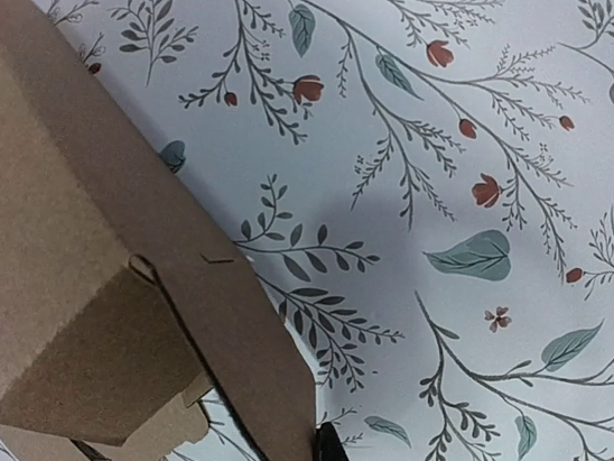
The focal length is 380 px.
Please determine how far apart the surface at column 570, row 9 and the surface at column 408, row 134 are. Roughly is fine. Answer: Just about 10 cm.
how far is the surface at column 95, row 79 from the surface at column 310, row 104 in real life
Roughly is fine. Answer: About 9 cm.
Tell me the distance from the viewpoint to the surface at column 310, row 104. Roughly is fine. Answer: 14 cm or so.
is the surface at column 408, row 134 closer than 27 cm to the camera Answer: Yep.
How far is the surface at column 593, row 432 from me, looking through this camera? Roughly is fine. Answer: Somewhere near 13 cm.
